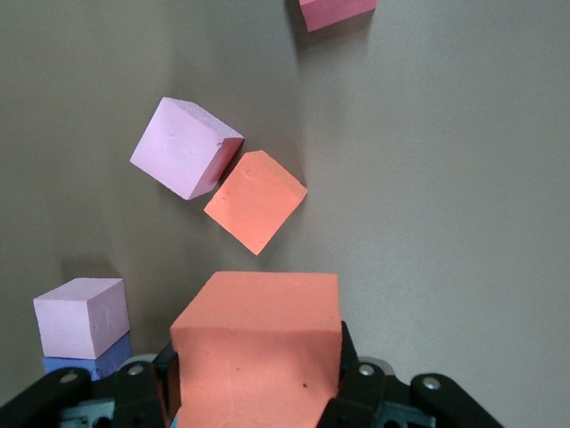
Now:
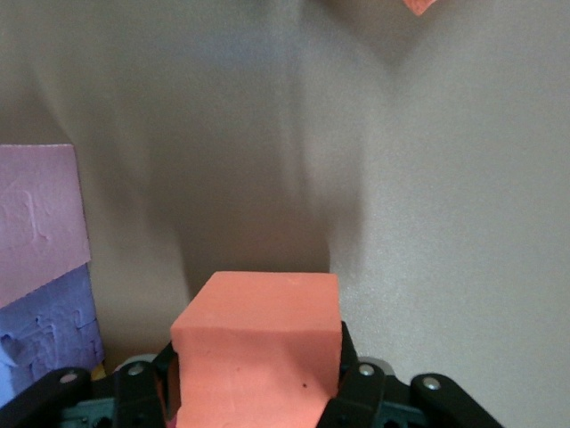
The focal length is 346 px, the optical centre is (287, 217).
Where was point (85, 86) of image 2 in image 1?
[128, 255]
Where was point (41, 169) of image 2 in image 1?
[110, 297]
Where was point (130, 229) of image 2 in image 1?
[148, 316]
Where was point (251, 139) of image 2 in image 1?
[201, 281]
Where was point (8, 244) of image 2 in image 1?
[99, 332]
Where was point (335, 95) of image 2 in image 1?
[237, 265]
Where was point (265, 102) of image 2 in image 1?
[206, 266]
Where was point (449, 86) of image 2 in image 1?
[286, 264]
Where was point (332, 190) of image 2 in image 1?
hidden
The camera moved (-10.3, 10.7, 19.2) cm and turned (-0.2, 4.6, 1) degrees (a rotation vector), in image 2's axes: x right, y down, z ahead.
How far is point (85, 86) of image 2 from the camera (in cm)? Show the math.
Same point in image 1: (128, 255)
Lens distortion: small
Without the rotation = (128, 255) rotated by (0.2, -4.6, -1) degrees = (94, 258)
Parallax in y = 258 − 86 = 172 px
Pixels from centre = 258 − 217 = 41 px
Depth = (focal length × move down − pixels from centre × move ahead) ÷ parallax = (346 × 10.7 − 41 × 19.2) ÷ 172 = (3702.2 − 787.2) ÷ 172 = 2915 ÷ 172 = 16.9 cm
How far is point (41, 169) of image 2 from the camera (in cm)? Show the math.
Same point in image 1: (110, 297)
Lens distortion: small
Without the rotation = (110, 297) rotated by (0.2, -4.6, -1) degrees = (75, 303)
Parallax in y = 303 − 169 = 134 px
Pixels from centre = 303 − 217 = 86 px
Depth = (focal length × move down − pixels from centre × move ahead) ÷ parallax = (346 × 10.7 − 86 × 19.2) ÷ 134 = (3702.2 − 1651.2) ÷ 134 = 2051 ÷ 134 = 15.3 cm
